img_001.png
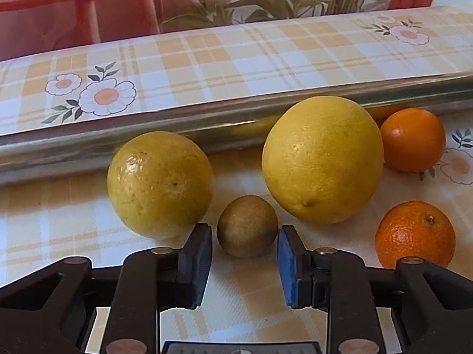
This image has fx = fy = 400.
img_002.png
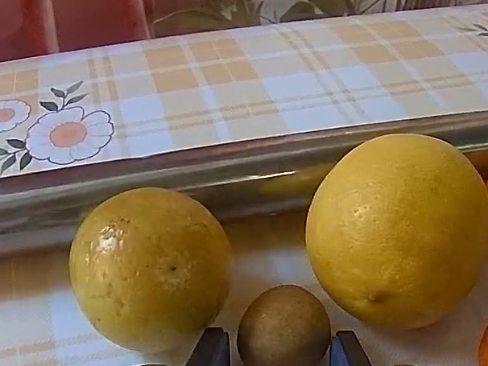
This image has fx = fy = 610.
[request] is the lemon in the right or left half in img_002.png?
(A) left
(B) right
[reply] (B)
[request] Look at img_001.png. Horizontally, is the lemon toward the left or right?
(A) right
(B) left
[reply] (A)
